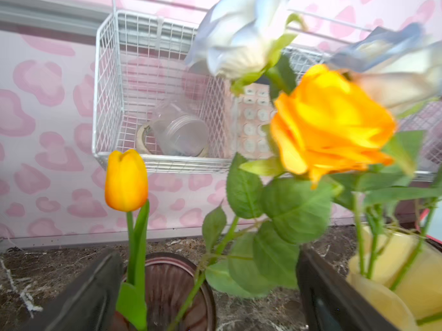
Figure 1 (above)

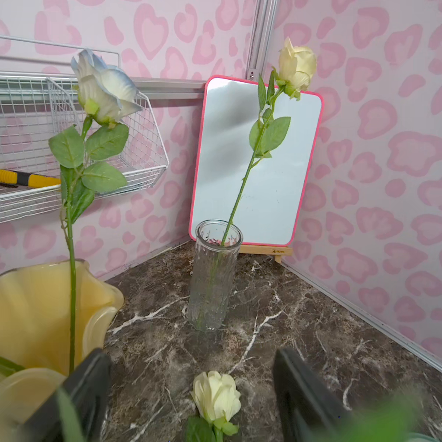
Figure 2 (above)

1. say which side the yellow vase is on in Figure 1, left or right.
Right.
